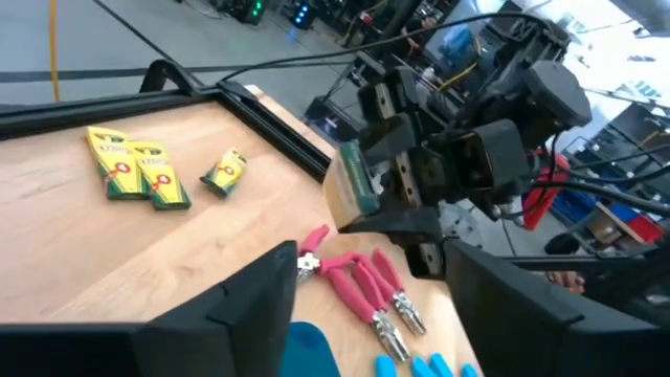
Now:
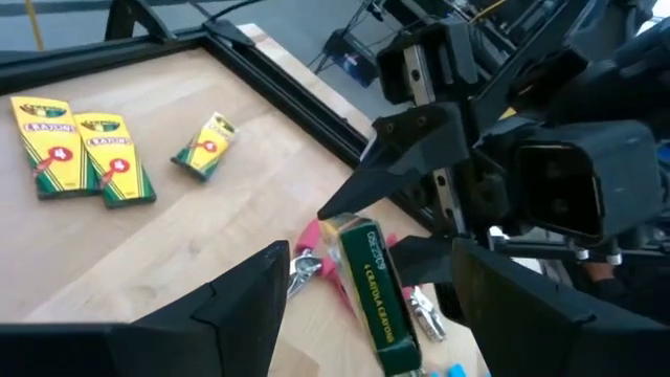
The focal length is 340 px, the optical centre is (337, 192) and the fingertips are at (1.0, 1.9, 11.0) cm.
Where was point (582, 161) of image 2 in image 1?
[479, 141]
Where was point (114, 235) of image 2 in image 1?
[161, 229]
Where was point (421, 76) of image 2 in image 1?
[386, 101]
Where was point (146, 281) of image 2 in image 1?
[186, 263]
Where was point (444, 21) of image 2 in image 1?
[397, 67]
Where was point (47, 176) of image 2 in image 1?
[115, 182]
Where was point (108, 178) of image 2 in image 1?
[156, 187]
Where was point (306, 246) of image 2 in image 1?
[307, 250]
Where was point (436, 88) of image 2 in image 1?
[396, 109]
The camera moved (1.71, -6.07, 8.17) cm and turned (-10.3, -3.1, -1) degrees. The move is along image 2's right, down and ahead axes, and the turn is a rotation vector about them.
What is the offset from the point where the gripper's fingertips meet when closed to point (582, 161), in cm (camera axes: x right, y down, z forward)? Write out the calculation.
In image 1: (479, 141)
Lens distortion: small
Without the rotation = (479, 141) rotated by (10.3, 3.1, 1) degrees = (510, 77)
Parallax in y = 77 - 161 = -84 px
Pixels from centre = 77 - 192 = -115 px
Depth = (focal length × move down - pixels from centre × move ahead) / parallax = (340 × (-6.07) - (-115) × 8.17) / (-84) = (-2063.8 - (-939.55)) / (-84) = -1124.25 / (-84) = 13.4 cm
Right of the camera = (x - centre x) × depth / focal length = (582 - 337) × 13.4 / 340 = 9.7 cm
Down from the camera = (y - centre y) × depth / focal length = (161 - 192) × 13.4 / 340 = -1.2 cm
Offset = (right, down, depth) - fingertips = (9.7, -1.2, 13.4) - (1.0, 1.9, 11.0) = (8.7, -3.1, 2.4) cm
If I closed now, would that point be between the fingertips? no
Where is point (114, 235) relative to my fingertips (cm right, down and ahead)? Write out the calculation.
In image 1: (161, 229)
Lens distortion: small
Without the rotation = (161, 229) rotated by (10.3, 3.1, 1) degrees = (184, 165)
Parallax in x = 184 - 114 = 70 px
Pixels from centre = 184 - 337 = -153 px
Depth = (focal length × move right - pixels from centre × move ahead) / parallax = (340 × 1.71 - (-153) × 8.17) / 70 = (581.4 - (-1250.01)) / 70 = 1831.41 / 70 = 26.2 cm
Right of the camera ≈ -17.4 cm
Down from the camera ≈ 3.3 cm
Offset = (right, down, depth) - fingertips = (-17.4, 3.3, 26.2) - (1.0, 1.9, 11.0) = (-18.4, 1.4, 15.2) cm
If I closed now, would that point be between the fingertips? no
